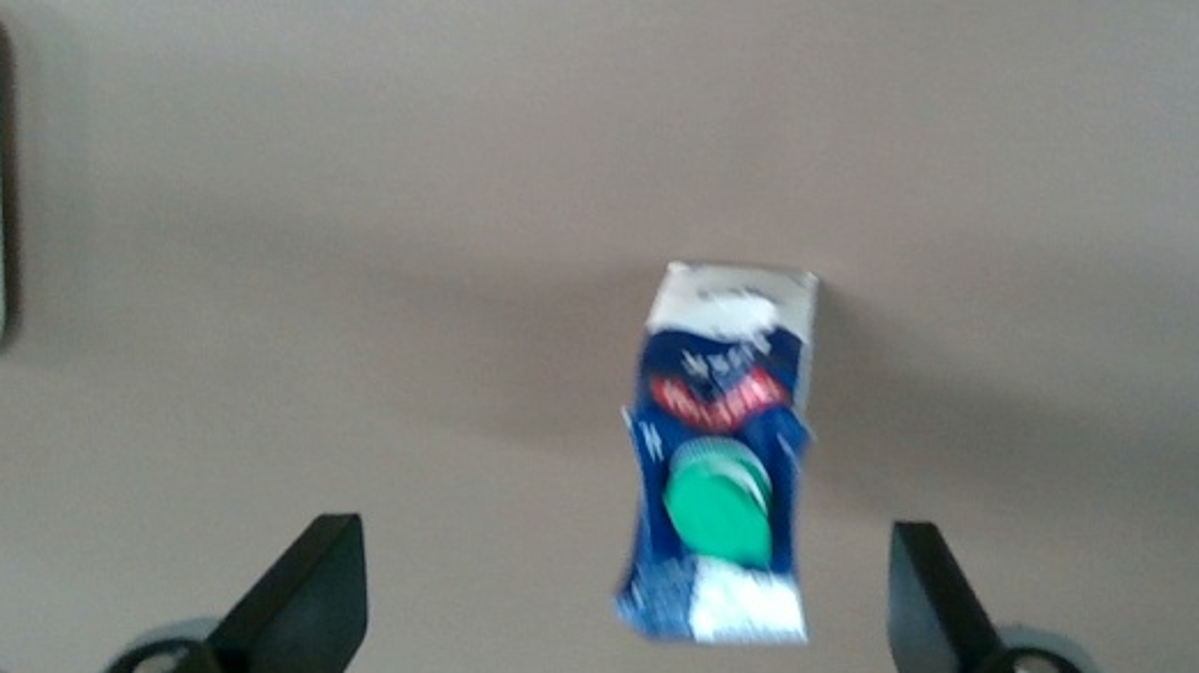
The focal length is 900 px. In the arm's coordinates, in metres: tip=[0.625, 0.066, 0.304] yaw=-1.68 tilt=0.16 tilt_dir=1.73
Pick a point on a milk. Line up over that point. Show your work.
Milk: pixel (725, 480)
Where the gripper would land: (756, 242)
Error right in the image ~ 0.006 m, ignoring height (the point only appears left of the landing spot because of the viewpoint)
Error up in the image ~ -0.033 m
Image right, in the arm's axes = (cos(yaw), sin(yaw)) = (cos(-1.68), sin(-1.68)) = (-0.109, -0.994)
Image up, in the arm's axes = (-sin(yaw), cos(yaw)) = (0.994, -0.109)
Move = error right * image right + error up * image up = 0.006 * (-0.109, -0.994) + (-0.033) * (0.994, -0.109) = (-0.033, -0.002) m
Goal = tip + move = (0.625, 0.066) + (-0.033, -0.002) = (0.592, 0.064) m
Distance to move = sqrt((-0.033)**2 + (-0.002)**2) = 0.033 m
Lined up to begin with (within 0.02 m)? 0.033 >= 0.02, so no
